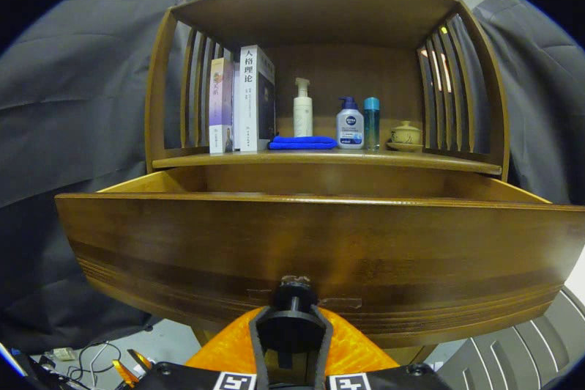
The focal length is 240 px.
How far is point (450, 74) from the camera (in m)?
0.324
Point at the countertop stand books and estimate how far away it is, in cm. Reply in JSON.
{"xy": [243, 99], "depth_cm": 41.1}
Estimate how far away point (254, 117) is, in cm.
42.3
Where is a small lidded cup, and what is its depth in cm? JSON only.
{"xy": [405, 135], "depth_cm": 48.0}
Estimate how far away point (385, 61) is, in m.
0.493
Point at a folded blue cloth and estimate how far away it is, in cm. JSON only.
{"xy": [302, 141], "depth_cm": 46.4}
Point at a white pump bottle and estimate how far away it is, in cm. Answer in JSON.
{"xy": [302, 107], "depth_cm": 49.1}
